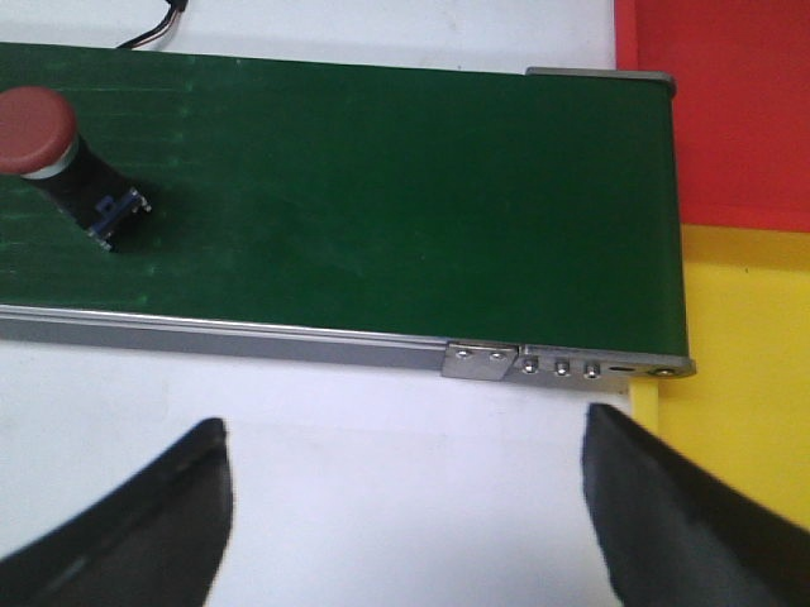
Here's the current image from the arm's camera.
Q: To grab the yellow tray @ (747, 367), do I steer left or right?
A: right
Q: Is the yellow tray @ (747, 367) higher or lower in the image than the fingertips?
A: higher
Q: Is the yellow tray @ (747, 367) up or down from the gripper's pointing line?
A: down
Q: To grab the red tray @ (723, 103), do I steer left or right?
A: right
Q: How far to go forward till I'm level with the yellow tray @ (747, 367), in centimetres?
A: 21.4 centimetres
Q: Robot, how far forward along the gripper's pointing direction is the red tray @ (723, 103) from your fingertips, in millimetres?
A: 326 millimetres
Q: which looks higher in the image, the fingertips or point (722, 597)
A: the fingertips
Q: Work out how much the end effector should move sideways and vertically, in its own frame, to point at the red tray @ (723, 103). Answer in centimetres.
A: right: 20.3 centimetres, up: 4.1 centimetres
